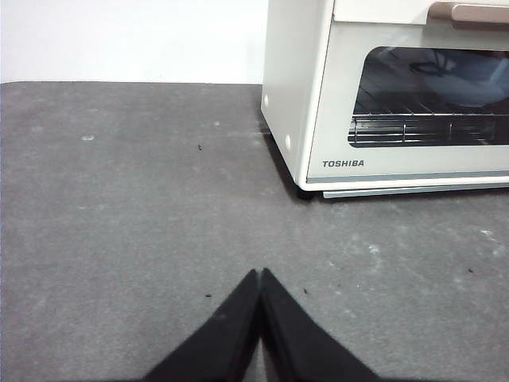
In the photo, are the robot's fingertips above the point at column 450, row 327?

Yes

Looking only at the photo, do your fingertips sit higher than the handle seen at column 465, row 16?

No

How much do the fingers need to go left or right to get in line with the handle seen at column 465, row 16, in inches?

Right: 5.6 in

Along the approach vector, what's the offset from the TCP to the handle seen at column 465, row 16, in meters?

0.177 m

